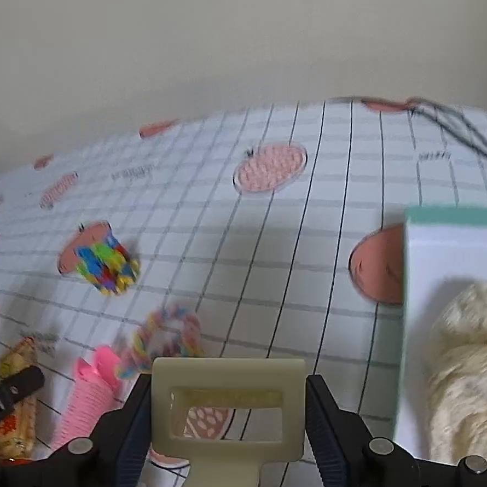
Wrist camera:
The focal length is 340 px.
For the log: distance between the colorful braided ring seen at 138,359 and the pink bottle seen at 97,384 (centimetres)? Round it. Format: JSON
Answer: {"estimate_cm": 3}
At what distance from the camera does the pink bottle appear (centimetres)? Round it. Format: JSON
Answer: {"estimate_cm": 19}
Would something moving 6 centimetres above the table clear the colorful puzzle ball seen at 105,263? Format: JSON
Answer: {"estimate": true}
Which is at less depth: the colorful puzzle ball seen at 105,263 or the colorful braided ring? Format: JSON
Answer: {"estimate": "colorful braided ring"}
